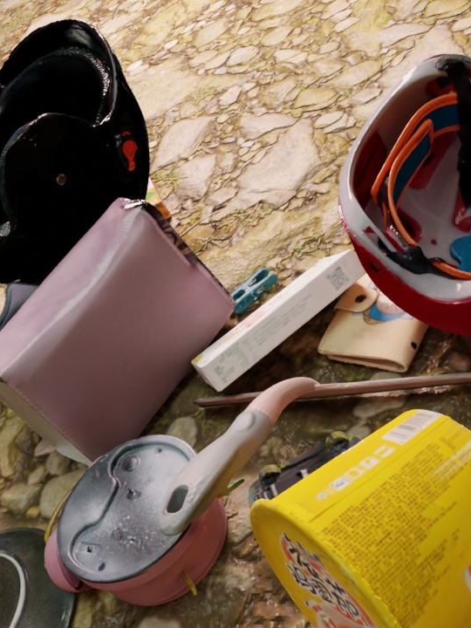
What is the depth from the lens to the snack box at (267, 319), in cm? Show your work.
Opposite edges: (202, 378), (356, 256)
Real span across the line of sight ≈ 16.6 cm
Span in the image = √((356 − 202)² + (378 − 256)²) = 196 px
Focal length ≈ 800 px
Distance from the camera = focal length × real span ÷ span in the image = 800 × 16.6 ÷ 196 = 67.8 cm
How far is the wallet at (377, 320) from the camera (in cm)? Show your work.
Opposite edges: (334, 307), (418, 349)
Real span across the line of sight ≈ 7.7 cm
Span in the image = √((418 − 334)² + (349 − 307)²) = 94 px
Distance from the camera = focal length × real span ÷ span in the image = 800 × 7.7 ÷ 94 = 65.5 cm
